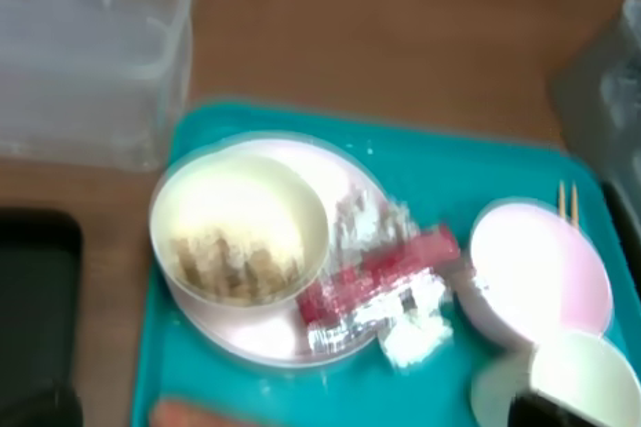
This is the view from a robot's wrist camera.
> How big is the sideways gap from the hand to the red snack wrapper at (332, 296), and which way?
a: right by 1 inch
b: left by 1 inch
a
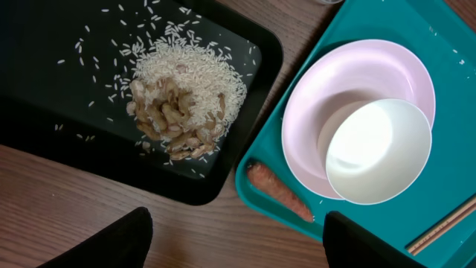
> How big is the sideways gap from the hand to the black tray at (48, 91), and which way?
a: left by 7 inches
b: right by 7 inches
a
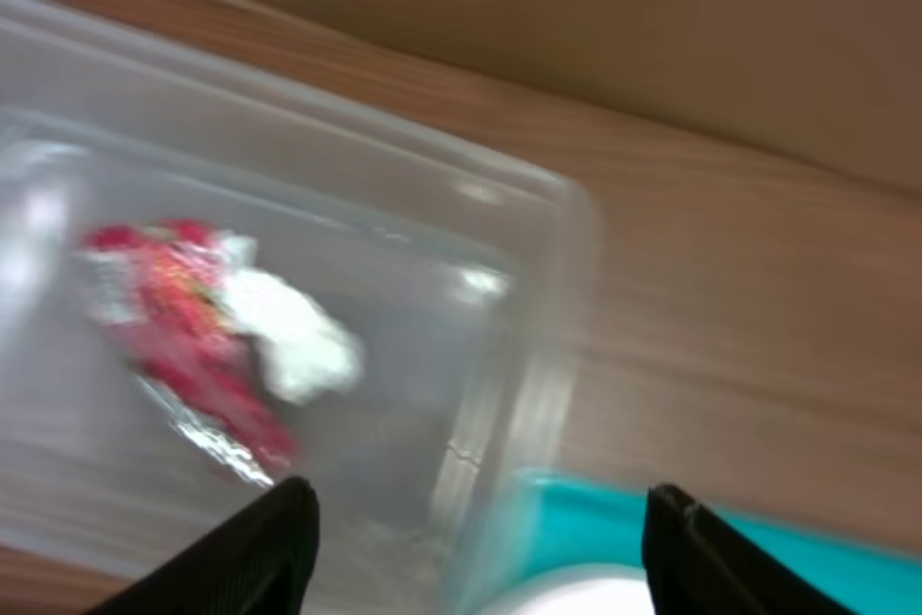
> How big is the sideways gap from the hand to the red snack wrapper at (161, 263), and which way?
a: right by 6 inches
b: left by 6 inches
b
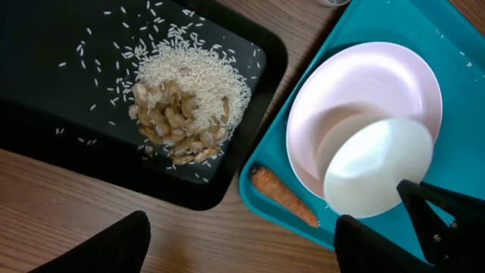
> How big is the sideways gap from the hand to the plate at (376, 79), and which way?
a: left by 6 inches
b: right by 6 inches
b
